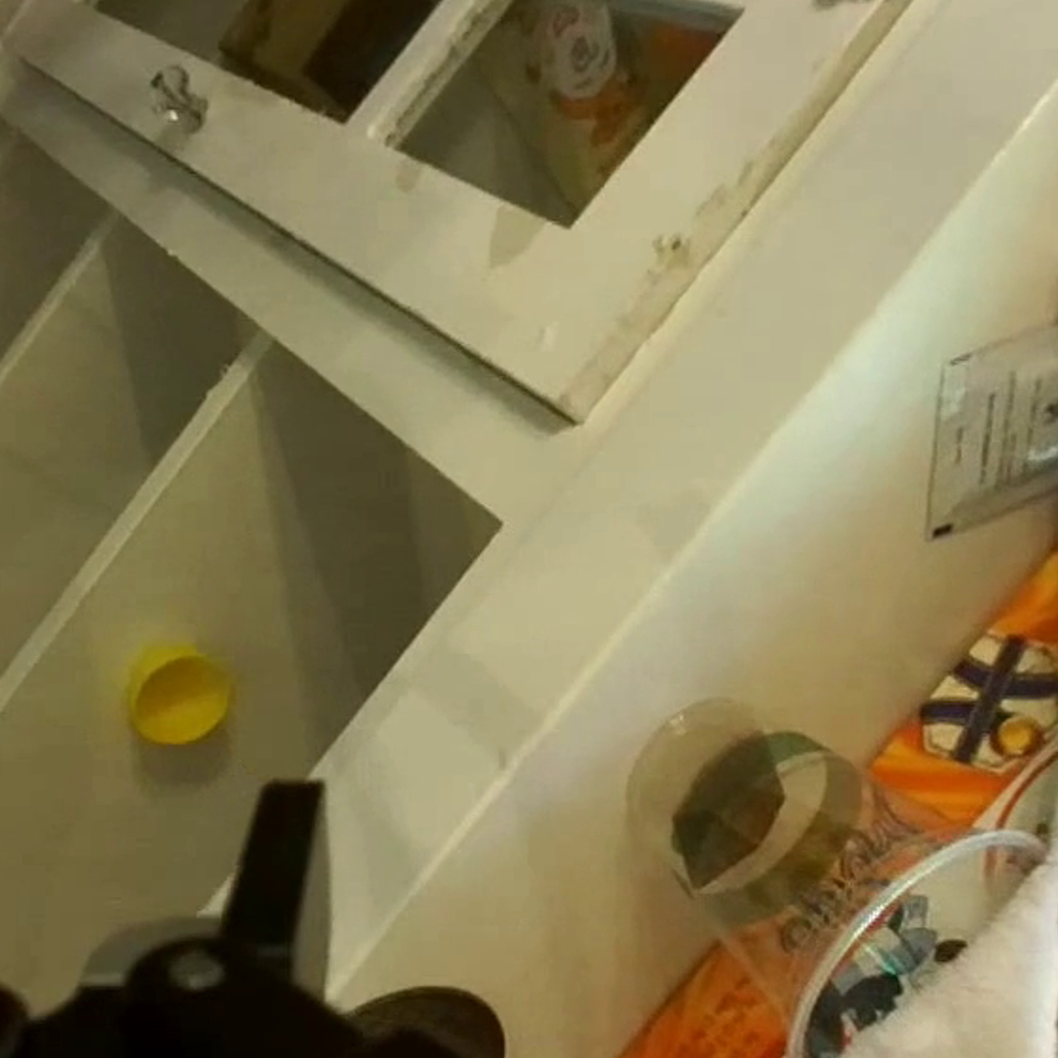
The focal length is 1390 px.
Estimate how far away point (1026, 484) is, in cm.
47.0
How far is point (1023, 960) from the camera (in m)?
0.370
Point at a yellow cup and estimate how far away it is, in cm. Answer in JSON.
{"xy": [182, 688], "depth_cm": 79.0}
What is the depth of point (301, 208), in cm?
66.9
